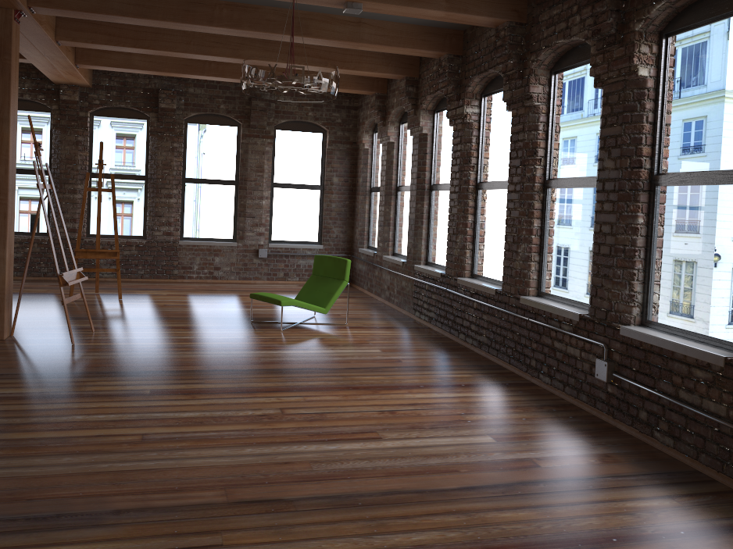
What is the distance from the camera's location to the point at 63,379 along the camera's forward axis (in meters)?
5.35

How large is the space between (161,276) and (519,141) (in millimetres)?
7281

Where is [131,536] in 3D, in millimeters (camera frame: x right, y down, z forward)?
(-983, 1094, 2983)

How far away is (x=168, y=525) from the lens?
309 centimetres

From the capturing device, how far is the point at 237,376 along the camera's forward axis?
5651 mm

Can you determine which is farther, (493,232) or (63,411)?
(493,232)

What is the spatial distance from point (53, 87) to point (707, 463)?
1045 centimetres

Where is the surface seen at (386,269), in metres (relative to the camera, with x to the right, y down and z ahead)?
(0.29, -0.07, 10.14)

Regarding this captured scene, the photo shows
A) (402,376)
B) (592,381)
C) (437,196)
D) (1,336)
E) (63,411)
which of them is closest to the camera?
(63,411)

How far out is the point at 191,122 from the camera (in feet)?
38.0

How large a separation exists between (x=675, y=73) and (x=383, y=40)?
3474 mm

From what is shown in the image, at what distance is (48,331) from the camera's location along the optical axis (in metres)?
7.09

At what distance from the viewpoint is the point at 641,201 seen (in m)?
4.69

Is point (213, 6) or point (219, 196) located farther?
point (219, 196)

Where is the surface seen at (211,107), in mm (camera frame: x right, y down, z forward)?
(-2583, -2784, 11424)

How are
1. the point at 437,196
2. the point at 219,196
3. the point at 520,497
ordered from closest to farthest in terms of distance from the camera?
the point at 520,497 → the point at 437,196 → the point at 219,196

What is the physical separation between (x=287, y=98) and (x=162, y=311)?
12.2 ft

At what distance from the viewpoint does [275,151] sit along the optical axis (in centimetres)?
1199

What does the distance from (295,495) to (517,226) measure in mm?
3627

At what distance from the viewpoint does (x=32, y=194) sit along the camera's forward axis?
36.3 feet

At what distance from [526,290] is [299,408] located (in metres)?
2.44

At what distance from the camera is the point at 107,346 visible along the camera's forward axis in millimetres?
6541

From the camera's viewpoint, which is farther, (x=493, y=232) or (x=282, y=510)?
(x=493, y=232)
